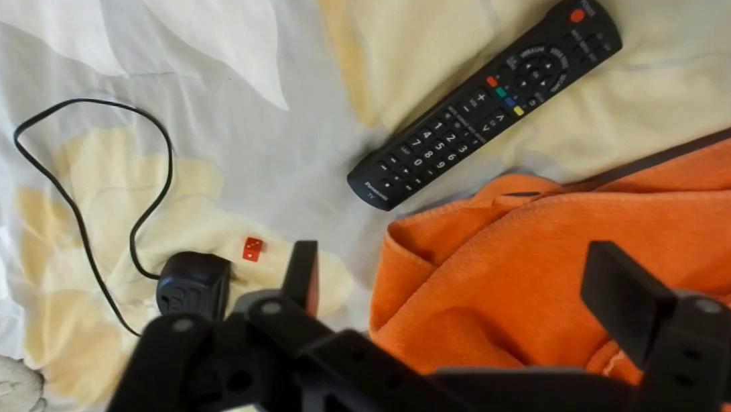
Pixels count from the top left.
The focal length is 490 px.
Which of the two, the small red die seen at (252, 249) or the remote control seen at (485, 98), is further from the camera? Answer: the small red die
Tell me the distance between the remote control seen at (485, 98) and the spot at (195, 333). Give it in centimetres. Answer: around 29 cm
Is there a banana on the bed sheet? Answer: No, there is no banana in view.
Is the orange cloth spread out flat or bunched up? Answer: The orange cloth is bunched up in loose folds.
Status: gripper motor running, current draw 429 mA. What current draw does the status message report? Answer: 429 mA
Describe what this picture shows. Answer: A black gripper is above a patterned fabric surface holding a black Panasonic remote, a small red die, a black device with a cord, and an orange cloth.
